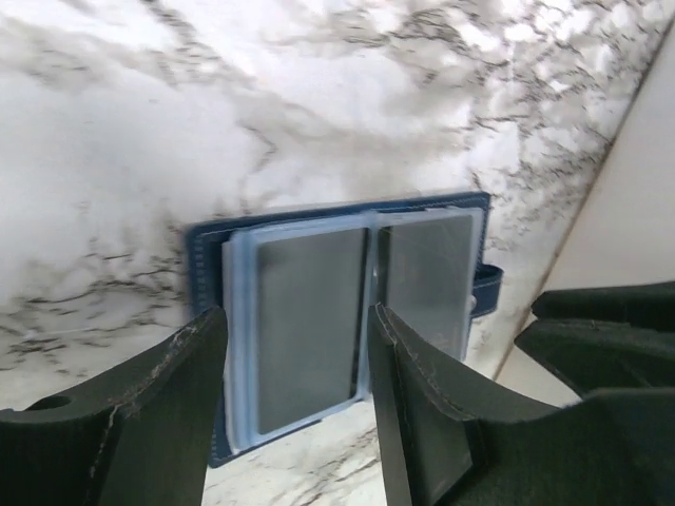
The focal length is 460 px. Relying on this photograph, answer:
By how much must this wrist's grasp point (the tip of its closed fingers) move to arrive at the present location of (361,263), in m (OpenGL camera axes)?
(0.022, 0.016, -0.047)

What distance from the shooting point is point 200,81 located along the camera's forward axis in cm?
14.8

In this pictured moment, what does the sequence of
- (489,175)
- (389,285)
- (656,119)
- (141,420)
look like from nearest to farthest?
(141,420) < (389,285) < (489,175) < (656,119)

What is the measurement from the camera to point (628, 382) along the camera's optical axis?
0.170 meters

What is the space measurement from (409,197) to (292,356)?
0.092 m

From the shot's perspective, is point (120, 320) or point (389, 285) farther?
point (389, 285)

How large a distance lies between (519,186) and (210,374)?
0.708 feet

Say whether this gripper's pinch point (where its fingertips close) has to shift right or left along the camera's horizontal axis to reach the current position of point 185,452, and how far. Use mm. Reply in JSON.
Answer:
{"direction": "left", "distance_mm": 19}

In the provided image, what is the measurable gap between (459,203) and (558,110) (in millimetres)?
93

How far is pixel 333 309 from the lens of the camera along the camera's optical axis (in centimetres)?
19.4

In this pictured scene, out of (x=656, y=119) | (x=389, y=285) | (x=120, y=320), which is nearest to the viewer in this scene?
(x=120, y=320)

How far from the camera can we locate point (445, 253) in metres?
0.225

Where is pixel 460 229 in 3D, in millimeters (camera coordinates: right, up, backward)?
(60, 12, -227)

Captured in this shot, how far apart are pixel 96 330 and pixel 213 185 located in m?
0.064

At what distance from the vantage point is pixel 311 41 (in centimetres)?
16.7

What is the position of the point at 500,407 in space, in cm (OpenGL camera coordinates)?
(2.4, -2.3, -6.9)

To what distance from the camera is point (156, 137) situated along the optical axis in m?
0.145

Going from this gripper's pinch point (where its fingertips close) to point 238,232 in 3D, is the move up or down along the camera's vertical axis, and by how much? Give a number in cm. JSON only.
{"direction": "up", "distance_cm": 2.8}

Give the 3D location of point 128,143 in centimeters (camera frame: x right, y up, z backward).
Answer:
(-6.6, 3.4, -14.1)

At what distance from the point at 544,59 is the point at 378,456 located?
238mm

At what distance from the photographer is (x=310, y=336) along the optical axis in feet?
0.628

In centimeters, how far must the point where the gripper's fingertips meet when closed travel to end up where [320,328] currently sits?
4.6

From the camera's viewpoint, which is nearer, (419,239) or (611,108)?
(419,239)

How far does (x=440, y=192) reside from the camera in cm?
22.9

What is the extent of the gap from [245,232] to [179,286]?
31 mm

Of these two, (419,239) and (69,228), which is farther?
(419,239)

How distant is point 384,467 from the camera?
0.113 m
